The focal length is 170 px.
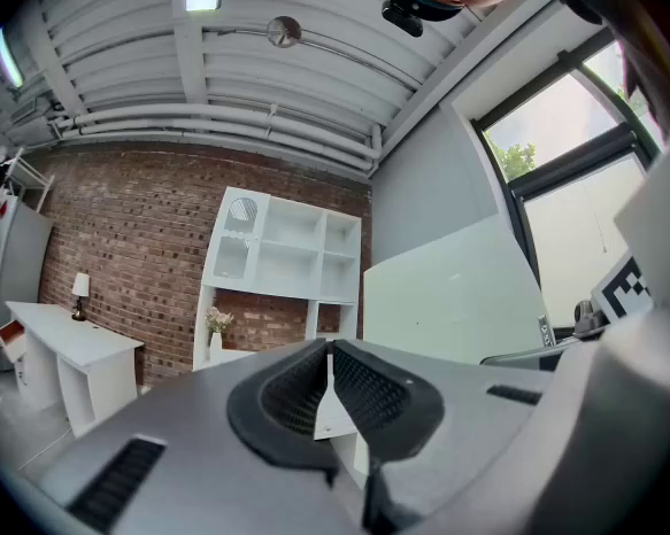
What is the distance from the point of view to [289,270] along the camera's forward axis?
4.267 feet

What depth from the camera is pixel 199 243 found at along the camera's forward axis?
114.5cm

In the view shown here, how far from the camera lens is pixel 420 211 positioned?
4.082ft

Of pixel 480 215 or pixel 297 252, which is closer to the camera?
pixel 480 215

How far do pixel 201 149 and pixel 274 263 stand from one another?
1.404 meters

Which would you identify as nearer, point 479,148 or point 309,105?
point 479,148

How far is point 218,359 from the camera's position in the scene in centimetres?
93.8

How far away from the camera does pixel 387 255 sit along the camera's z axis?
1.536 metres

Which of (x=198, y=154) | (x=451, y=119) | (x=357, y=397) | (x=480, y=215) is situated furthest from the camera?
(x=198, y=154)

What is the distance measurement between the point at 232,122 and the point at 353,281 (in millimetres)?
1850

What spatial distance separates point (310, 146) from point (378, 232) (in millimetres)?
1049

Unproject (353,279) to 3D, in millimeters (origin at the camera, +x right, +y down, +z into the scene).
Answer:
(136, 90, 1277)

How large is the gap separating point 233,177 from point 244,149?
0.366 meters

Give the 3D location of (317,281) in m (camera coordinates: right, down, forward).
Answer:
(-0.114, 0.096, 1.143)

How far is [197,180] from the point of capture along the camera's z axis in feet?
3.893

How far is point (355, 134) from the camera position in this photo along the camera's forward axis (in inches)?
63.26

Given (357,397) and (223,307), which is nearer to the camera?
(357,397)

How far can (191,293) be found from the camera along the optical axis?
1.075 m

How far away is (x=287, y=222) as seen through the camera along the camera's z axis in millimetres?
1367

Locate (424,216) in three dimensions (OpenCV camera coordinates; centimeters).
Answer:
(68.3, -38.3, 120.2)

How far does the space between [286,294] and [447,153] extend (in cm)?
152.3

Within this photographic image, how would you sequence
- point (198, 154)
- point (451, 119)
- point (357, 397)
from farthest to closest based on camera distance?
point (198, 154) > point (451, 119) > point (357, 397)

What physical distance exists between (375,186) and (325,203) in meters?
0.677
